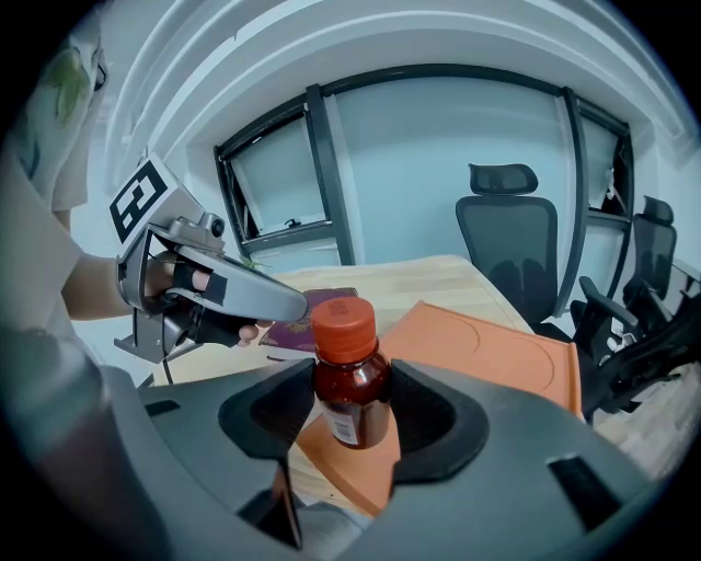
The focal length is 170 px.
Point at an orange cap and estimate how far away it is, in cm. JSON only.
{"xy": [342, 322], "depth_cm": 7.1}
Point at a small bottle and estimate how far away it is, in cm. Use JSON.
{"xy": [352, 370], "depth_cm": 7.6}
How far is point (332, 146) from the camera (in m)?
0.814
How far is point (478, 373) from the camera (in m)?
0.144
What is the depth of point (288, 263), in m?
1.268
